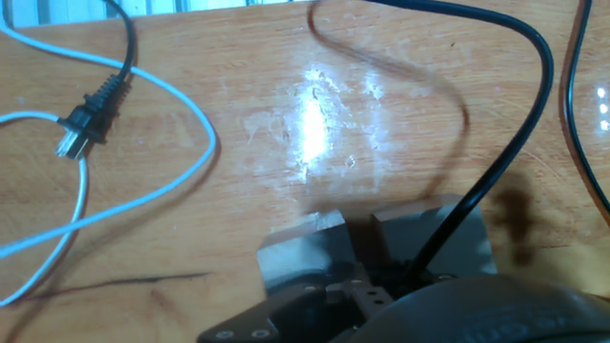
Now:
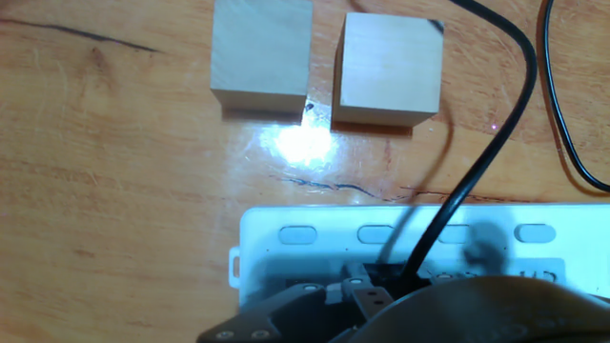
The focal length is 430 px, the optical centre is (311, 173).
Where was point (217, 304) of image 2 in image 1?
out of view
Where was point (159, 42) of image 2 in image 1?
[207, 264]
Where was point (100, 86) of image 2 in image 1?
[170, 322]
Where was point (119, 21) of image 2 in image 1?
[165, 258]
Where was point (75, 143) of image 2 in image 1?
out of view
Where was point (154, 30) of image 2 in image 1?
[199, 255]
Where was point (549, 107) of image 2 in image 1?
[595, 200]
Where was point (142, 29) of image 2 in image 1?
[188, 257]
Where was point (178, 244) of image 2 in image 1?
out of view
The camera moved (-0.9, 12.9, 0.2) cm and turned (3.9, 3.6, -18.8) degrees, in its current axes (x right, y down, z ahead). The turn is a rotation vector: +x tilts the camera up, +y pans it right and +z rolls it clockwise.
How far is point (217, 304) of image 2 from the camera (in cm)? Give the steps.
Match in image 1: out of view, so can't triangulate
Estimated depth ~ 25.4 cm
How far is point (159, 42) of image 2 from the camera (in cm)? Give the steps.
Match in image 1: (207, 264)
Lens distortion: small
With the camera's turn undone = (207, 264) rotated by (-3.9, -3.6, 18.8) degrees = (147, 252)
Parallax in y = 252 - 42 = 210 px
Pixels from centre = 252 - 173 = 79 px
Depth = (focal length * move down - pixels from centre * move ahead) / parallax = (430 * 12.9 - 79 * 0.2) / 210 = (5547 - 15.8) / 210 = 5531.2 / 210 = 26.3 cm
